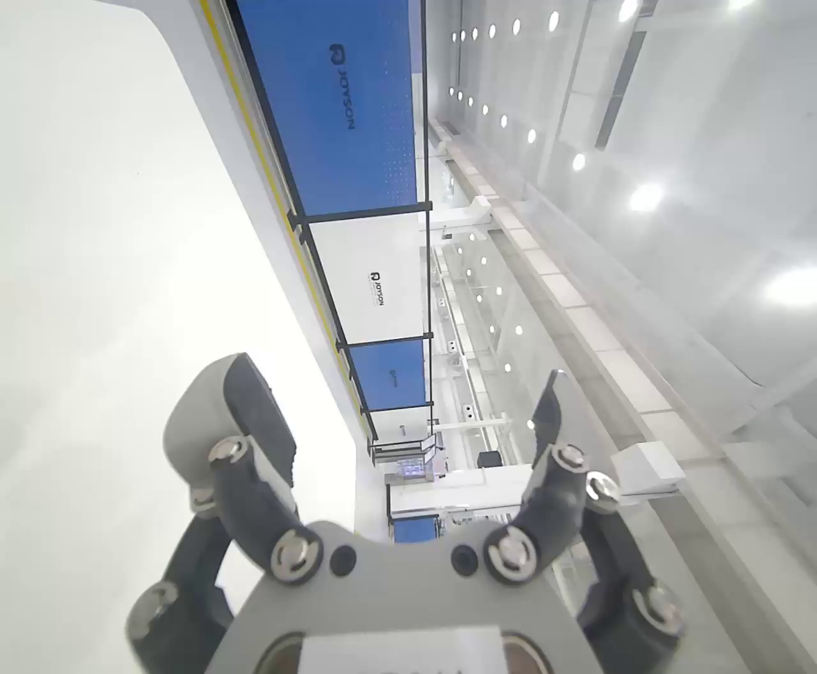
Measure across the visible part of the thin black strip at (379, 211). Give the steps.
True size ≈ 102.4 cm
Opposite edges: (299, 222), (432, 205)
Size in the image = sqrt((432 - 299)^2 + (222 - 205)^2) = 134 px
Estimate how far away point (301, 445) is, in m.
0.544
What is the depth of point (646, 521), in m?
3.301
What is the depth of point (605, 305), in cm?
397.6
